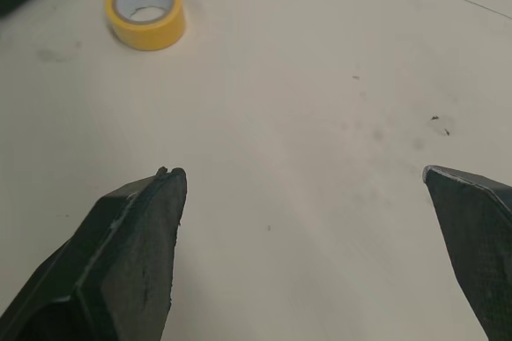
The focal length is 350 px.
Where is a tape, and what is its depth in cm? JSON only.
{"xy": [144, 5], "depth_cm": 23.5}
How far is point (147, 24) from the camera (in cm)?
21.1
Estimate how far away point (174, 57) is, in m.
0.220
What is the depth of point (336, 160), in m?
0.202
